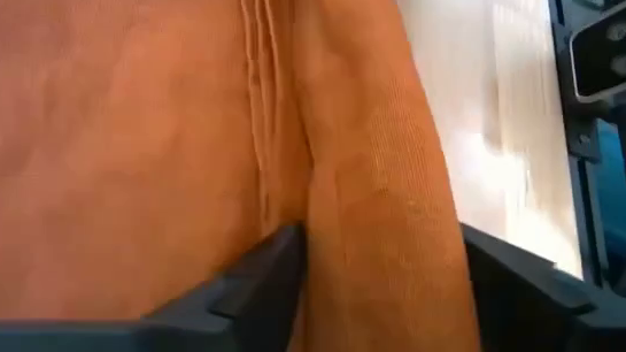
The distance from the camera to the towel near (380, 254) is 88 mm.
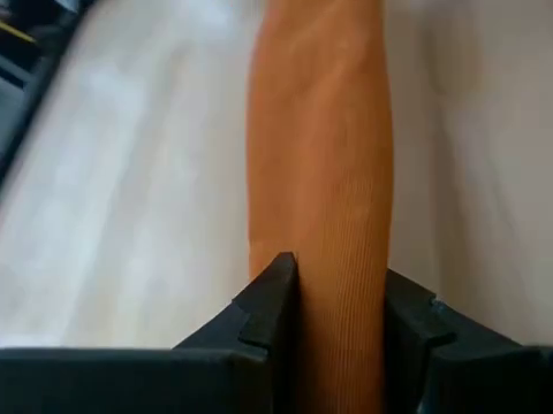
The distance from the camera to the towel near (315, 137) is 115 mm.
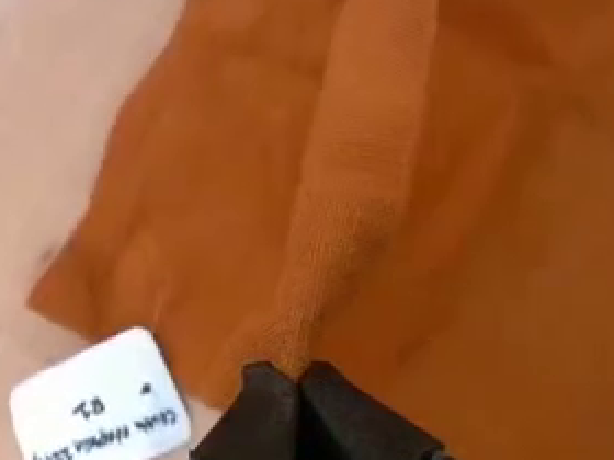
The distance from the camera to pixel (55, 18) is 227 mm.
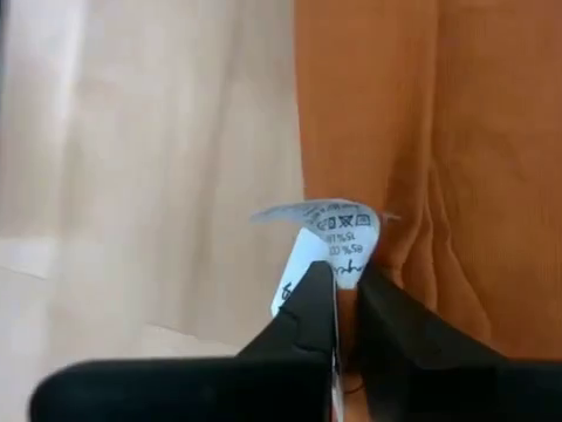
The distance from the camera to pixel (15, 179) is 160 mm.
